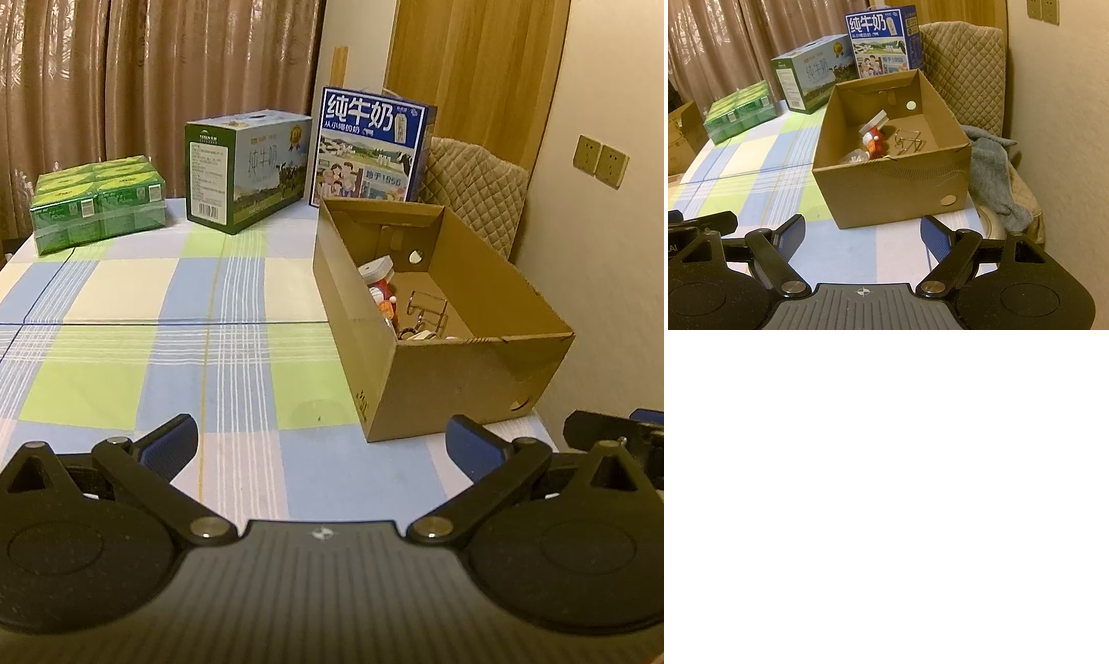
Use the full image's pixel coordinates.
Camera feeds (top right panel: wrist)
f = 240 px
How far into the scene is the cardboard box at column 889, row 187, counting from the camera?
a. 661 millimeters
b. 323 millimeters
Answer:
b. 323 millimeters
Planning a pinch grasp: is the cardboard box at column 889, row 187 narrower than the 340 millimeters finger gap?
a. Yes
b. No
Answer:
a. Yes
